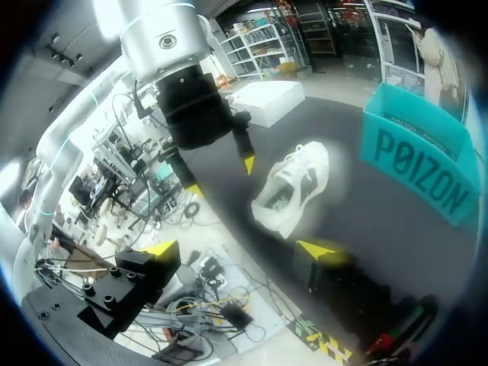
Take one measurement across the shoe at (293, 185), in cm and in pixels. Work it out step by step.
True size ≈ 11.8 cm
Opposite edges: (271, 168), (311, 198)
Apparent size = √((311 − 271)² + (198 − 168)²) = 50 px
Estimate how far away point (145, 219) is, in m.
1.895
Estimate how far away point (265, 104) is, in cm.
57.2
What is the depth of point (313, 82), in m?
2.462
